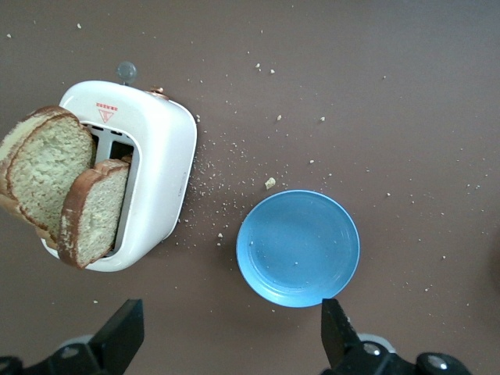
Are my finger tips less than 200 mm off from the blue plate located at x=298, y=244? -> no
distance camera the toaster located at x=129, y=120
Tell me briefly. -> It's 327 mm away.
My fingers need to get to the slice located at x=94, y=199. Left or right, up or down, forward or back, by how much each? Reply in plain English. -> 140 mm left, 43 mm up and 126 mm forward in the hand's frame.
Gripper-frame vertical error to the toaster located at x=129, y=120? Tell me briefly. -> Go 124 mm up.
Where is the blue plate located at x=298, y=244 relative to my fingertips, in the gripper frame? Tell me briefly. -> Shift 84 mm right, 55 mm down and 333 mm forward.
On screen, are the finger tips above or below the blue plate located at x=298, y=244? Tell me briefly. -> The finger tips appear below the blue plate located at x=298, y=244 in the camera image.
